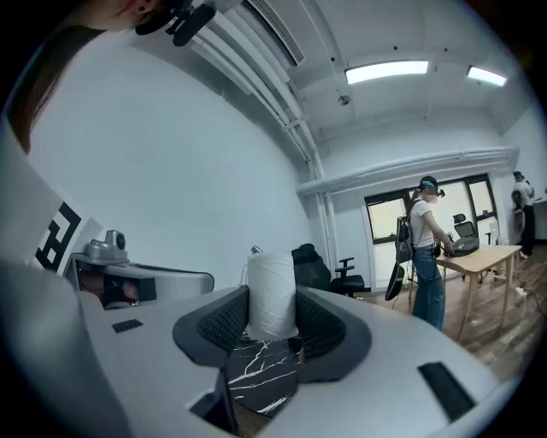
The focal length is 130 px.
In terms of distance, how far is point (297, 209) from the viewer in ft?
7.151

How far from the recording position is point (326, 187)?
2170mm

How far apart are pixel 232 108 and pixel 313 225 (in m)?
2.373

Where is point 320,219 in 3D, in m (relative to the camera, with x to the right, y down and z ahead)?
(0.874, -0.020, 2.366)

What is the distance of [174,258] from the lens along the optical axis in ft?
1.776

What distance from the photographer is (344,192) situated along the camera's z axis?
236.3 centimetres

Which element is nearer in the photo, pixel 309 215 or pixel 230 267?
pixel 230 267

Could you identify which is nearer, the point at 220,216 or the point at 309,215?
the point at 220,216

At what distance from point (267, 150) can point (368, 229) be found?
88.43 inches

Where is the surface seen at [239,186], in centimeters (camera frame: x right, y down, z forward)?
(-29.9, -29.7, 106.1)

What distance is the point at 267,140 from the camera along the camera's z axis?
169.7 centimetres

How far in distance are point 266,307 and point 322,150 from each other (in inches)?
117.64

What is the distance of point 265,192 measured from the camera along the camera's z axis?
140.0 cm

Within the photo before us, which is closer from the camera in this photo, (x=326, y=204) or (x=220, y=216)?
(x=220, y=216)

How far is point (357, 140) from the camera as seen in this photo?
6.862ft

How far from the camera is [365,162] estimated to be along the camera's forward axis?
79.20 inches

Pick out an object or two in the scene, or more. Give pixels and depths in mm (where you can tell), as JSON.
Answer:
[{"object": "roll", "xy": [272, 292], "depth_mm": 96}, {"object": "table", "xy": [254, 379]}]

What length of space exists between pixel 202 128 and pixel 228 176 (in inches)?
17.22
